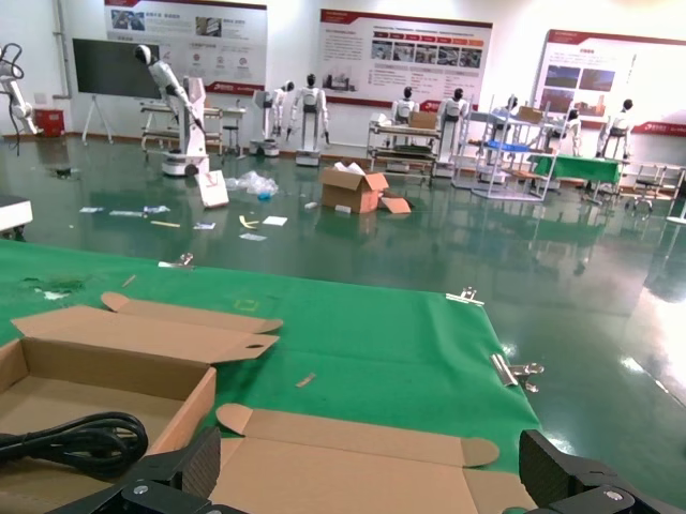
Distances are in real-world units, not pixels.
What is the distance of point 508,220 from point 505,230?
0.46 m

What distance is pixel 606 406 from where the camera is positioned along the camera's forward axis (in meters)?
1.76

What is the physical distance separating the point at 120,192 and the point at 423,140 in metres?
3.93

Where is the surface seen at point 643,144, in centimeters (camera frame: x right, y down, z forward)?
(418.8, -162.7, 582.8)

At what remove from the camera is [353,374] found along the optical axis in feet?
1.85

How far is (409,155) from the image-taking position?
5.75m

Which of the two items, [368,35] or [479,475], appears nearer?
[479,475]

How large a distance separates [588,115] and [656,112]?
870 millimetres

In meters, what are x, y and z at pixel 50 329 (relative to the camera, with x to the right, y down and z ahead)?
(-0.369, 0.087, 0.520)

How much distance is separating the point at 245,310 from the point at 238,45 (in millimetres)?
6318

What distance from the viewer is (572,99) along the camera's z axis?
5.81 m

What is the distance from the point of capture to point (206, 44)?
6.01 metres

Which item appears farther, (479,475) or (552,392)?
(552,392)

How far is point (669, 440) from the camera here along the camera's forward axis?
159.0 cm

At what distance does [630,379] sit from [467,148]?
15.233 ft

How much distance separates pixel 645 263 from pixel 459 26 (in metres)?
4.03

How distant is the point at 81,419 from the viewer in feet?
1.24

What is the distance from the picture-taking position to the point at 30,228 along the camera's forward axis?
317.9 centimetres

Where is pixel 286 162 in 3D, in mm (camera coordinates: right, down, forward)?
(-885, -1477, 6355)

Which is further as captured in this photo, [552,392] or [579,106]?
[579,106]

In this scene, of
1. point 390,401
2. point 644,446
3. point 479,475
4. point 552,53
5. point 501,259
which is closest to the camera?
point 479,475

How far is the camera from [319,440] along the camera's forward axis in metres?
0.44

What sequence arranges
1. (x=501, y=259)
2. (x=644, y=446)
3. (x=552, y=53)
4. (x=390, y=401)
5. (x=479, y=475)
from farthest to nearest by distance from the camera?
(x=552, y=53)
(x=501, y=259)
(x=644, y=446)
(x=390, y=401)
(x=479, y=475)
